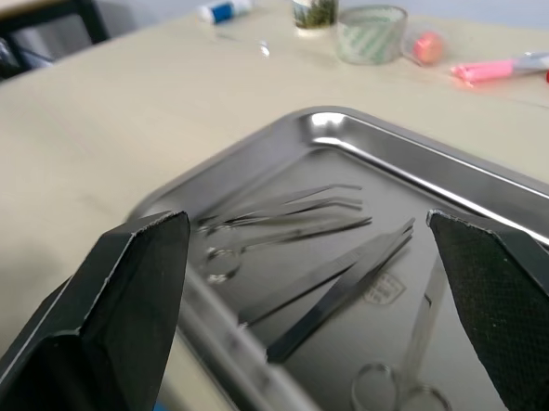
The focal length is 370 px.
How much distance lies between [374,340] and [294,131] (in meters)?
0.180

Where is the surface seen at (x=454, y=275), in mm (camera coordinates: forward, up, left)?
(89, -17, -43)

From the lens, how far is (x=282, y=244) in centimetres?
25.1

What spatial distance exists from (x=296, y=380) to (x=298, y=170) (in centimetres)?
16.9

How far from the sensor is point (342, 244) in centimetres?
24.6

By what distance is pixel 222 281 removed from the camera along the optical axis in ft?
0.758

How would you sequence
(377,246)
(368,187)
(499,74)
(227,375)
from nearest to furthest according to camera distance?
(227,375) → (377,246) → (368,187) → (499,74)

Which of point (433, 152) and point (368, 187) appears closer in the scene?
point (433, 152)

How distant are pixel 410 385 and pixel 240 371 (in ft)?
0.271

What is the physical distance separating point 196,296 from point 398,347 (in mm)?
117

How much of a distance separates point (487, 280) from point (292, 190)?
218 mm

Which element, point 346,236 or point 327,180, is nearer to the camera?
point 346,236

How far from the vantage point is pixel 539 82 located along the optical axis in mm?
382

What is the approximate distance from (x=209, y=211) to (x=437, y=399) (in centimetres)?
18.3

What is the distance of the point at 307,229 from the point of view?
0.260m

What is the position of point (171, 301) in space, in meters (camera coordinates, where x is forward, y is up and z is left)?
(0.083, -0.022, 0.023)

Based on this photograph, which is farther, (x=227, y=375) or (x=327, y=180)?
(x=327, y=180)

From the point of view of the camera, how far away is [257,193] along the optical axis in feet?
0.944

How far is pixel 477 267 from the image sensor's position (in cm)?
7.9

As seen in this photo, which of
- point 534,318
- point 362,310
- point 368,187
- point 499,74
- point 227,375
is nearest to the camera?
point 534,318

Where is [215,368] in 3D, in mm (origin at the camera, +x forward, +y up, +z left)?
(189, -84, 31)

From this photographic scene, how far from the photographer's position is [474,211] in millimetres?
244

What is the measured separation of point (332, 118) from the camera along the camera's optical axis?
0.308 m
